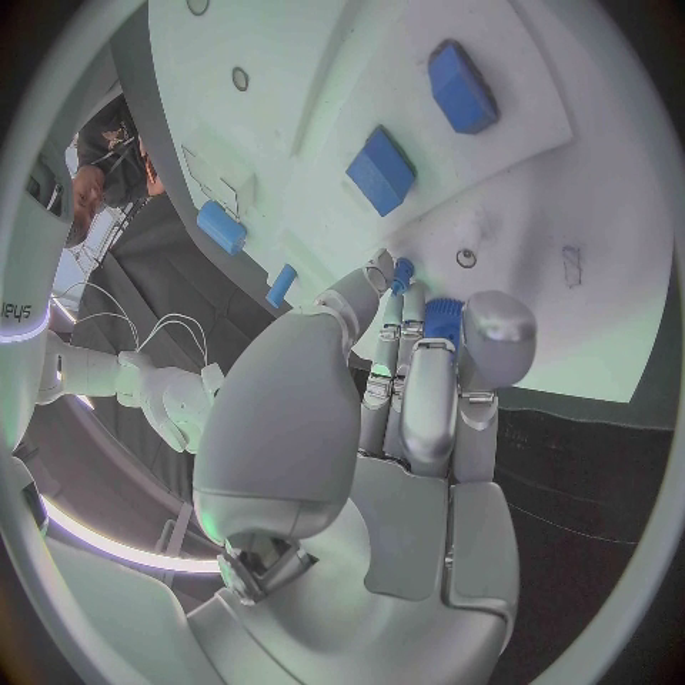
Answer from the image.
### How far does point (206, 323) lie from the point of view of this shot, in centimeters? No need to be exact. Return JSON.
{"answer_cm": 111}

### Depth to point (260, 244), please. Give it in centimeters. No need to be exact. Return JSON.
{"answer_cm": 23}

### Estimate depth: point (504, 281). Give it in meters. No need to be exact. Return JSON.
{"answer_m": 0.08}

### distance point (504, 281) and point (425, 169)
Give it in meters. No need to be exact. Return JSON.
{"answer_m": 0.06}

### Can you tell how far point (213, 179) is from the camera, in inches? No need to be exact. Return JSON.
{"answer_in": 5}

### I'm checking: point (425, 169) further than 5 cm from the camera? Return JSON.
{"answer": true}

